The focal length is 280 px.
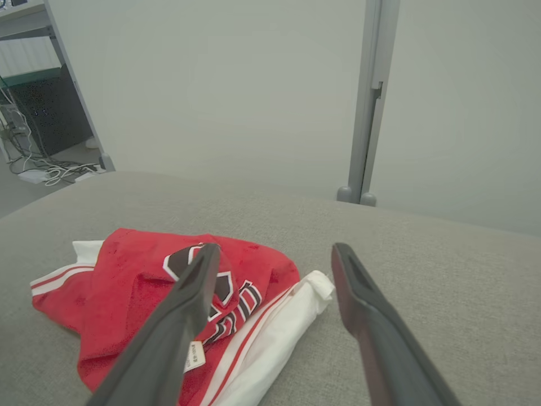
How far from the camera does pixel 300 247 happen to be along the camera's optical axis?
1.129ft

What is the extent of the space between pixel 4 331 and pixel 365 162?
74.7cm

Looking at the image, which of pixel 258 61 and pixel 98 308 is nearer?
pixel 98 308

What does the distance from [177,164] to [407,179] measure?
2.460 ft

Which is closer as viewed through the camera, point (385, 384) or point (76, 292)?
point (385, 384)

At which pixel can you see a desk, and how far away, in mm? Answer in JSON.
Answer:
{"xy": [10, 22], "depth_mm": 1090}

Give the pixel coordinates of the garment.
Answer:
[134,282]

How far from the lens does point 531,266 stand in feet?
1.005

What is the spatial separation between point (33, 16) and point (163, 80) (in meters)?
0.650

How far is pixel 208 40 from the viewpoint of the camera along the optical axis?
747 mm

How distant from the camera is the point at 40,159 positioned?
1.799m

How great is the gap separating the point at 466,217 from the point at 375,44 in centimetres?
44.3

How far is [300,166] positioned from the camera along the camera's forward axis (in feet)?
2.650

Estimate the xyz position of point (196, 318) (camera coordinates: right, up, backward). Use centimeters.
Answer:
(-2.1, -3.3, -7.7)

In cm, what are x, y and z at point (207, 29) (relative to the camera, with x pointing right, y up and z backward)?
(-16.0, 44.0, -73.3)

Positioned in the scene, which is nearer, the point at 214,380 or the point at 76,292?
the point at 214,380

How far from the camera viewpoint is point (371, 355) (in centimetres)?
6.8

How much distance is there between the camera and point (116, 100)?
0.986 m

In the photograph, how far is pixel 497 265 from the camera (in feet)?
1.016
